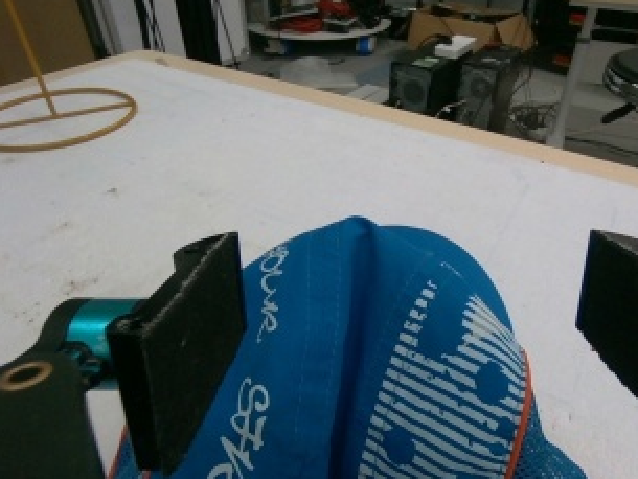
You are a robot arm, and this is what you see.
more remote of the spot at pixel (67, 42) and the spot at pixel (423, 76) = spot at pixel (67, 42)
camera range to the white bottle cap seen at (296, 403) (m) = not in the image
